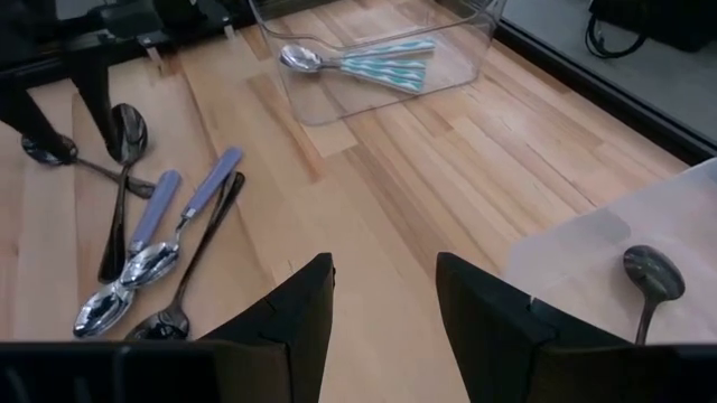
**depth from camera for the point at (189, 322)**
I'd say 0.270 meters.

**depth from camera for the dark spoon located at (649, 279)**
I'd say 0.259 meters.

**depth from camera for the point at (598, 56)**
I'd say 1.855 meters.

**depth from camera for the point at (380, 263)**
I'd say 0.294 meters.

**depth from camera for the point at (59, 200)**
I'd say 0.349 meters.

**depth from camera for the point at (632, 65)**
I'd say 1.796 meters.

